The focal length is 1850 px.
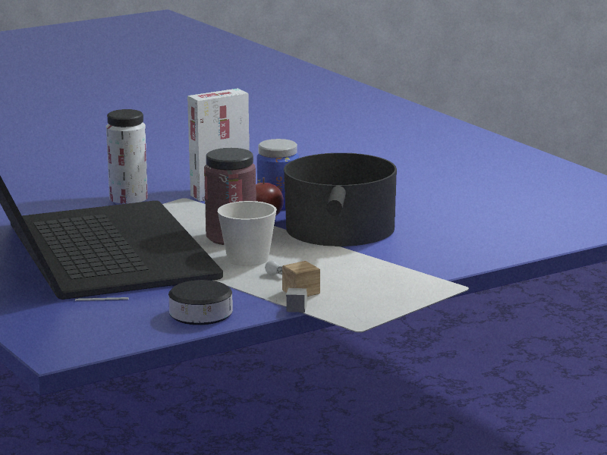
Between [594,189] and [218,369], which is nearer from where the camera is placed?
[594,189]

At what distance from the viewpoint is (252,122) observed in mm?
3397

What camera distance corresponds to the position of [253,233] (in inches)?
103.84

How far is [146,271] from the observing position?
260.9cm

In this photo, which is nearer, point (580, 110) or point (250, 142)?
point (250, 142)

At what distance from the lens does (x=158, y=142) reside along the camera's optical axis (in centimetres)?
327.9

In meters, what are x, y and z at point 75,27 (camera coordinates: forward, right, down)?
(4.163, -0.512, -0.449)

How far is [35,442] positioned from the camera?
139.51 inches

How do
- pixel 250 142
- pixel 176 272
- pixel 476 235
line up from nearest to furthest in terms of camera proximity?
pixel 176 272 → pixel 476 235 → pixel 250 142

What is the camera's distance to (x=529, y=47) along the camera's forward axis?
5.01m

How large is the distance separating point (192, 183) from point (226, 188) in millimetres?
263

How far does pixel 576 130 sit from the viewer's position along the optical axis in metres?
5.09

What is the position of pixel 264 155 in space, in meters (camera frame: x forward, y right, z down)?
(2.886, -0.061, -0.112)

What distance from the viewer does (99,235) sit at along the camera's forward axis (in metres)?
2.76

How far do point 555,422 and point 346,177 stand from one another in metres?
0.96

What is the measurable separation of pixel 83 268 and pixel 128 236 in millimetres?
149

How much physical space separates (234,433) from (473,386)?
20.70 inches
